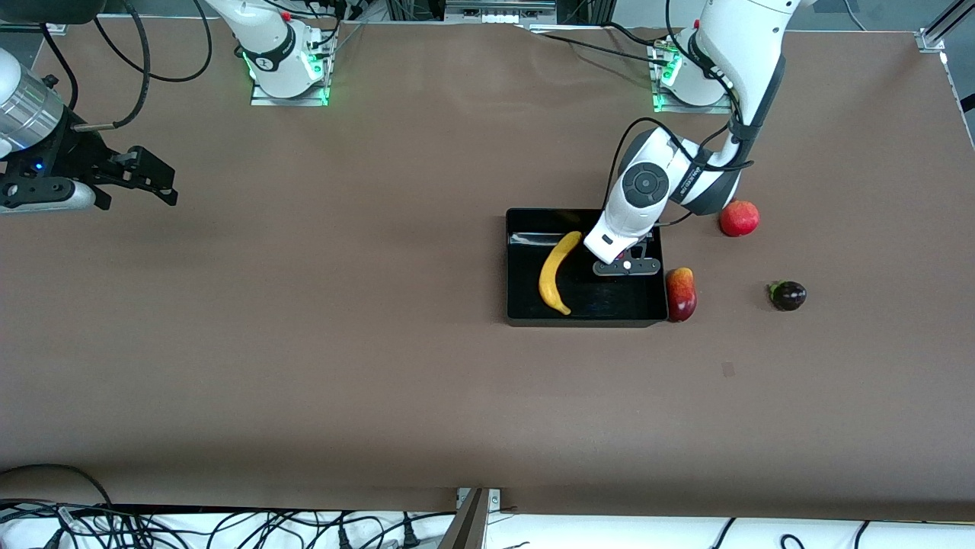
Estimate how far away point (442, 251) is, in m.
1.14
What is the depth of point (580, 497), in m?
0.96
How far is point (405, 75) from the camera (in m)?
1.28
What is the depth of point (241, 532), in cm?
95.3
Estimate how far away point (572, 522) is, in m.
0.96
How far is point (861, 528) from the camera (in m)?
0.95
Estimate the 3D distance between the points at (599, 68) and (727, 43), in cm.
67.1
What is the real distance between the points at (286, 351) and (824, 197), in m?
1.28
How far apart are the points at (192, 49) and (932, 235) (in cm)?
187.9
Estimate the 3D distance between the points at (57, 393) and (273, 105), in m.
0.79
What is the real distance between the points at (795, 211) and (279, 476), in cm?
126.9
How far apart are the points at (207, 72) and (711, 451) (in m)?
1.50
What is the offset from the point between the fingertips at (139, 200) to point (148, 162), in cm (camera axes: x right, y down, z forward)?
6.3, -3.5, -7.5
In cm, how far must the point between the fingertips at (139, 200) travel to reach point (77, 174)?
12.4
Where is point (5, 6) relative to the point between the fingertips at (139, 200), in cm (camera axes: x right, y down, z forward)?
5.2, -13.4, -24.3
